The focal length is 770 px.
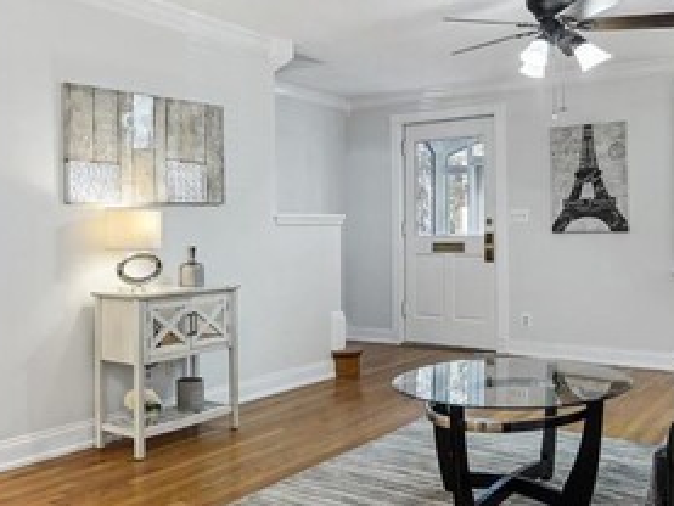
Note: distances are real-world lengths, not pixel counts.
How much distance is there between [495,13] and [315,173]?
2925mm

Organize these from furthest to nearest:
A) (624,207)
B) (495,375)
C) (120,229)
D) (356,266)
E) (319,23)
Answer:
(356,266) > (624,207) > (319,23) > (120,229) > (495,375)

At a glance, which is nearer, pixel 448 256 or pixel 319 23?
pixel 319 23

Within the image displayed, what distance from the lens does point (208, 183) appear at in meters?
4.65

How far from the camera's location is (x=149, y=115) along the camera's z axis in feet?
13.9

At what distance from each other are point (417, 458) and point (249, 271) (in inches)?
69.2

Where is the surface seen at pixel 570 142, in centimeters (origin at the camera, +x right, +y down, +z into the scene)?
(188, -93, 677)

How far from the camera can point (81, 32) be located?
152 inches

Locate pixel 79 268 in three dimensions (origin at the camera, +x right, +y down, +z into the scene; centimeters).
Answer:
(-135, 8, 389)

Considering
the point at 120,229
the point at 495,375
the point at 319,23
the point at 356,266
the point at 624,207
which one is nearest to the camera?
the point at 495,375

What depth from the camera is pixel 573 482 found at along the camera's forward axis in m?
3.13

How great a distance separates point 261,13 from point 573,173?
3.30m

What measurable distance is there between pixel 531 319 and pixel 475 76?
2123mm

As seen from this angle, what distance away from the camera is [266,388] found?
17.2 feet

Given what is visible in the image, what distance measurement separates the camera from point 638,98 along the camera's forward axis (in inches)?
255

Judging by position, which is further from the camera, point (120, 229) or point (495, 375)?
point (120, 229)

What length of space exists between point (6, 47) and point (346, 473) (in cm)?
257

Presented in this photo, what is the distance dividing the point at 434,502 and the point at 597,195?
13.4ft

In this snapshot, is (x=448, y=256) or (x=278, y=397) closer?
(x=278, y=397)

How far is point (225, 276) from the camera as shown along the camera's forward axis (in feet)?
16.0

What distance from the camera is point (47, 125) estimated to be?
3.70 m

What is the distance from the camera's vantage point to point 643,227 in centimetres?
653

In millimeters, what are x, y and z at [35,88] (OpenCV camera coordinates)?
(-1509, -821, 3641)
